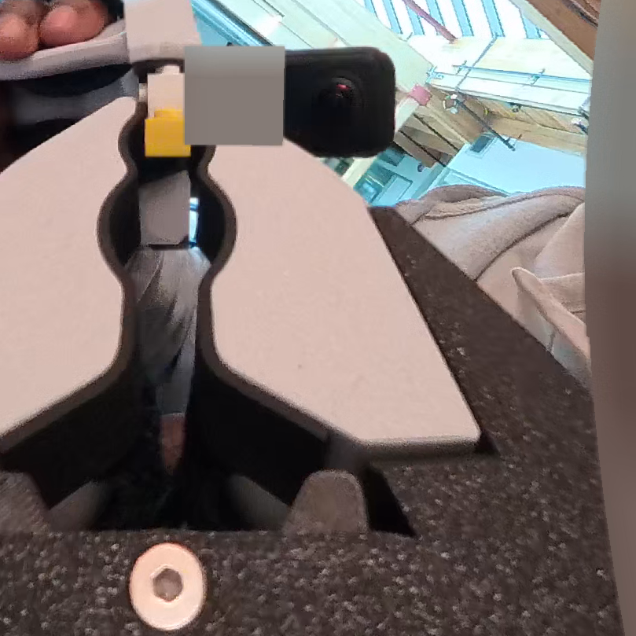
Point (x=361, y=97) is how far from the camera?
It's 24.6 centimeters away.

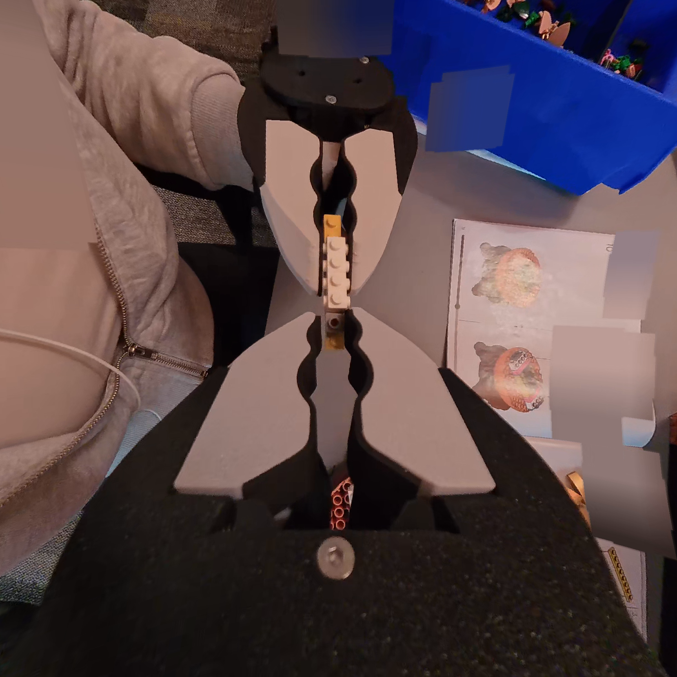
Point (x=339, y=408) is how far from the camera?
It's 28.1 centimeters away.

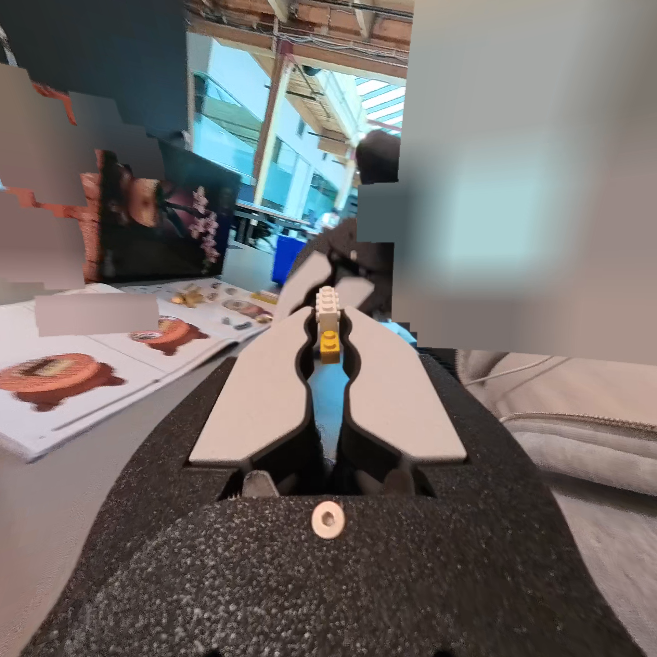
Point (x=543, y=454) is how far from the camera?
It's 17.0 centimeters away.

